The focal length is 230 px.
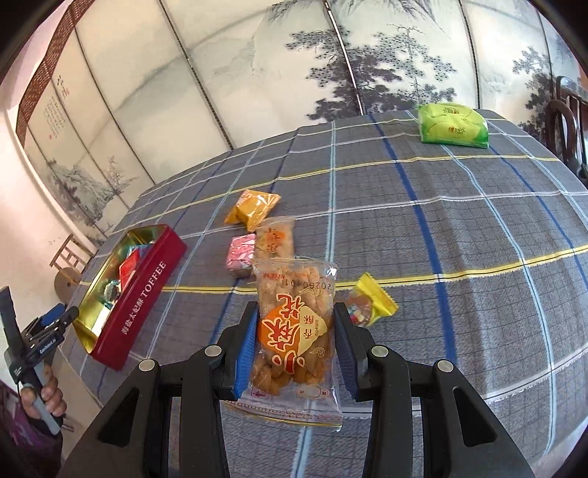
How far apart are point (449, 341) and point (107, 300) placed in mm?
496

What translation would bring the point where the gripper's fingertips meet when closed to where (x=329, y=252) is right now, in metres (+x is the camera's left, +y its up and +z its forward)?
(-0.035, 0.034, 0.107)

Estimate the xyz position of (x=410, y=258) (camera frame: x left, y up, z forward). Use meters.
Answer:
(-0.110, -0.009, 0.196)

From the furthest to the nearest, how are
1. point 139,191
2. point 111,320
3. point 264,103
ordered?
point 139,191 > point 264,103 > point 111,320

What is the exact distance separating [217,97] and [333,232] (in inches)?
28.43

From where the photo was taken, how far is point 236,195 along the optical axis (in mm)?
404

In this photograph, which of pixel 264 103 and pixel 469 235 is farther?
pixel 264 103

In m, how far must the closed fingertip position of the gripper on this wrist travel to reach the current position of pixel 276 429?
0.101

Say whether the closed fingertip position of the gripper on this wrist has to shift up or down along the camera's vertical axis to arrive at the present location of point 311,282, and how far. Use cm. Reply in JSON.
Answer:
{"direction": "up", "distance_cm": 1.9}

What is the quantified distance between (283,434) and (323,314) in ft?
0.356

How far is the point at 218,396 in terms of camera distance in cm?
6.4

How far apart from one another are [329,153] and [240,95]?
19.17 inches

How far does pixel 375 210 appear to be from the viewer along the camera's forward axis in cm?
25.5

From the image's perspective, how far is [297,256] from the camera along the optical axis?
9.71 inches

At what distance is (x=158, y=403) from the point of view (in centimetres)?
5.3

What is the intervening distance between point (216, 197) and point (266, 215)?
0.592ft

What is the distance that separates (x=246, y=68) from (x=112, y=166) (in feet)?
3.225

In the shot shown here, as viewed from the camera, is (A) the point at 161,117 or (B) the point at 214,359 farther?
(A) the point at 161,117

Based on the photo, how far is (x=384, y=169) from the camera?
308 millimetres

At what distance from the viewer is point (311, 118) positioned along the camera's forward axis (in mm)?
673

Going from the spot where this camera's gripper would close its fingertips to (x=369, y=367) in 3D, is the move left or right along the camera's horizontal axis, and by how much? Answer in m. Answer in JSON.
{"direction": "right", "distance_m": 0.027}

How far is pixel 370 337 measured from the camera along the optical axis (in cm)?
8.8

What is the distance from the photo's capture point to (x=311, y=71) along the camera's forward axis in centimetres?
54.5

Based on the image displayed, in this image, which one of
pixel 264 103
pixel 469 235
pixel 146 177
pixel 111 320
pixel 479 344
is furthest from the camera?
pixel 146 177

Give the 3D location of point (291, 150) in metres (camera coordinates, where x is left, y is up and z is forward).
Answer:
(0.007, 0.220, 0.467)

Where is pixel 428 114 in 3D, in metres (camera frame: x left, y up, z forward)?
(-0.236, 0.238, 0.295)

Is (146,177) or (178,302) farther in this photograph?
(146,177)
